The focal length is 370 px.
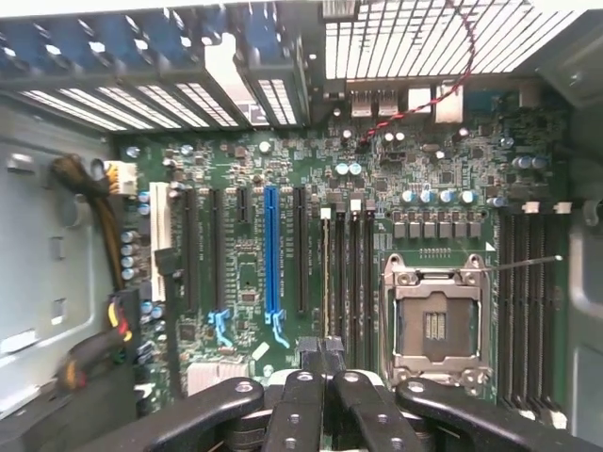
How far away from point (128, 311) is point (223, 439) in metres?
0.201

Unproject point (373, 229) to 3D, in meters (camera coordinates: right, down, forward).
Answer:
(0.052, -0.001, 0.264)

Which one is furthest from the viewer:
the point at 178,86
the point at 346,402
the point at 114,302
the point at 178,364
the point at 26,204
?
the point at 178,364

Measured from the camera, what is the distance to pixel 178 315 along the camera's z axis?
0.923 ft

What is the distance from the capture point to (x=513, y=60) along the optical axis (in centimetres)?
20.7

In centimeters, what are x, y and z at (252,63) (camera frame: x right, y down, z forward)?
(-2.1, -7.3, 16.1)

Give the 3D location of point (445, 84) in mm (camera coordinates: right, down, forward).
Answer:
(91, -92, 231)

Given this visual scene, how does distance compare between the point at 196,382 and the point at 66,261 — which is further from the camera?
the point at 196,382

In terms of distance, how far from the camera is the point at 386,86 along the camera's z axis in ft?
0.781

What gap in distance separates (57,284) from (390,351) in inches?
8.85

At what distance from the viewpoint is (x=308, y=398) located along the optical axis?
3.74 inches

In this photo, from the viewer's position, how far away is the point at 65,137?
0.761 ft

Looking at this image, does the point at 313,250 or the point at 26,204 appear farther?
the point at 313,250

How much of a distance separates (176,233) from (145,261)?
3.3cm

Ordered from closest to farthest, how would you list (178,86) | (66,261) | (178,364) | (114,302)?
(178,86) < (66,261) < (114,302) < (178,364)

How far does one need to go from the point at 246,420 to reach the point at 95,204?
21.7 cm

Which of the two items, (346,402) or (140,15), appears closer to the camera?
(346,402)

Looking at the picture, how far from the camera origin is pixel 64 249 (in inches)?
9.09

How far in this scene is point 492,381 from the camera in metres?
0.265

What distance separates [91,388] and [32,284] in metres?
0.070

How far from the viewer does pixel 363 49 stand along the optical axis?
18.9 centimetres

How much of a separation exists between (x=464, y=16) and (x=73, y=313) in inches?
10.71

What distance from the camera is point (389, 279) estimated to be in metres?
0.267
